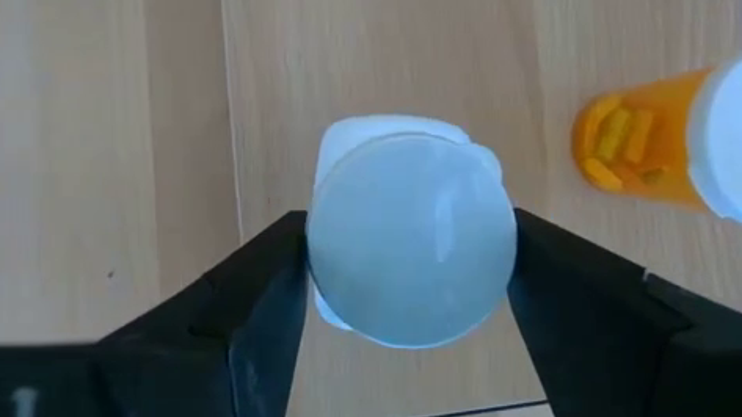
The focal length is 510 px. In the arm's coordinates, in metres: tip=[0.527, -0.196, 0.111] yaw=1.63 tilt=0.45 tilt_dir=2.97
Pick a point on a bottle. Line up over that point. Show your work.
Bottle: at (411, 235)
Going straight down, the gripper lands at: (404, 236)
Error right in the picture ≈ -0.004 m
Error up in the picture ≈ 0.002 m
Picture right, in the arm's axes = (cos(yaw), sin(yaw)) = (cos(1.63), sin(1.63)) = (-0.059, 0.998)
Picture up, in the arm's axes = (-sin(yaw), cos(yaw)) = (-0.998, -0.059)
Move = error right × picture right + error up × picture up = -0.004 × (-0.059, 0.998) + 0.002 × (-0.998, -0.059) = (-0.002, -0.004) m
Goal = tip + move = (0.527, -0.196) + (-0.002, -0.004) = (0.525, -0.200) m
Length of the move = √((-0.002)² + (-0.004)²) = 0.004 m
Lined up already (within 0.02 m)? 0.004 < 0.02, so yes
